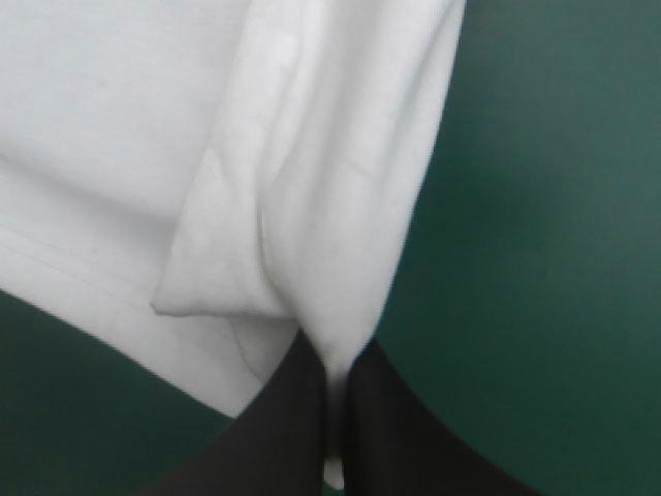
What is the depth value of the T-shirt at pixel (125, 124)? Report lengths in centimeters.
Roughly 18.8 cm from the viewpoint.
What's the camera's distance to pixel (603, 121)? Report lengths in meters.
Close to 0.166 m.
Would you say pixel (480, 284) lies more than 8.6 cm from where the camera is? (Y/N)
Y
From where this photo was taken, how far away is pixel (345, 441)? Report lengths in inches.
I'd estimate 3.8 in.
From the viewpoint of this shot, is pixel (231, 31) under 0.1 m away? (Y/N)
N
